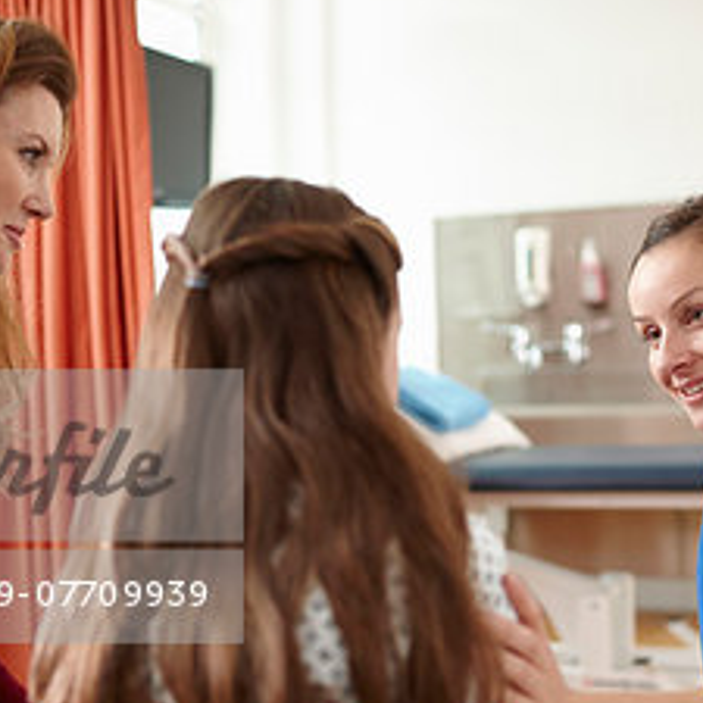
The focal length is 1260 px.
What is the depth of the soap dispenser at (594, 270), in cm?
420.3
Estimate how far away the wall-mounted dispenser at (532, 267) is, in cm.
423.0
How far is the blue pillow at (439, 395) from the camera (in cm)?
355.9
